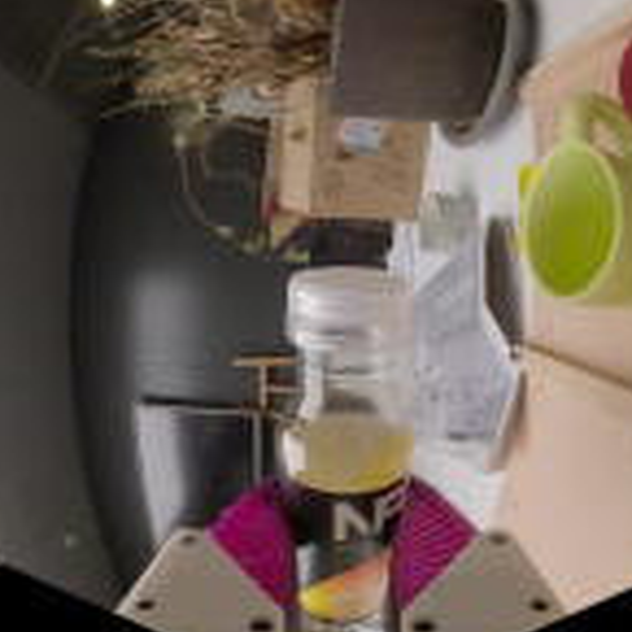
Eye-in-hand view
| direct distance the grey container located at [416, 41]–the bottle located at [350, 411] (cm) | 36.2 |
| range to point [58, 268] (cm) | 231.2 |
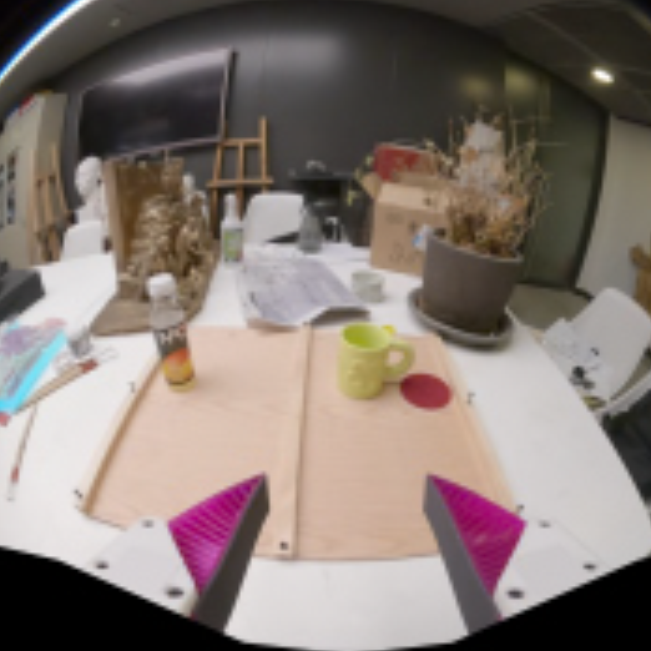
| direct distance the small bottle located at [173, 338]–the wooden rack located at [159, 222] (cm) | 45.0 |
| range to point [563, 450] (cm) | 40.4 |
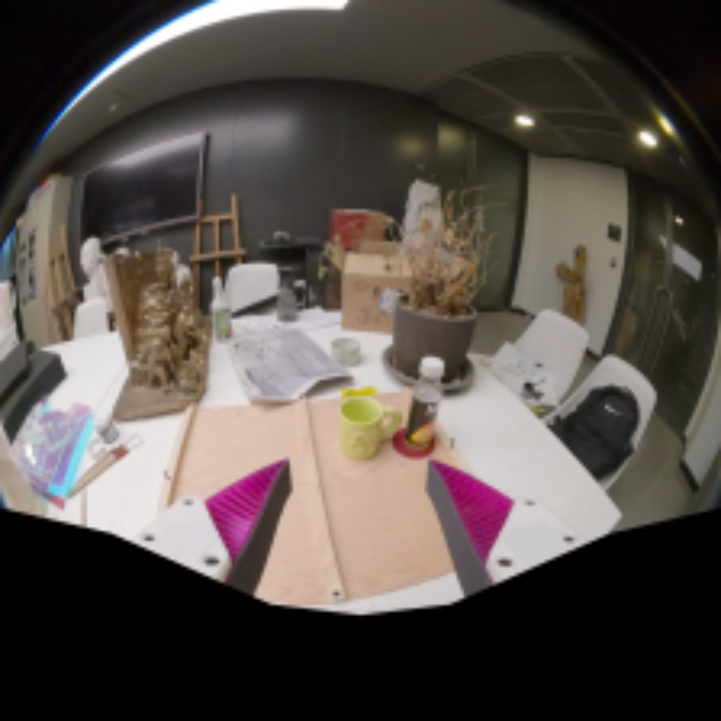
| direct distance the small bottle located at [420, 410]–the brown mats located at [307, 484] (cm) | 23.4 |
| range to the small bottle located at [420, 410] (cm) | 48.7 |
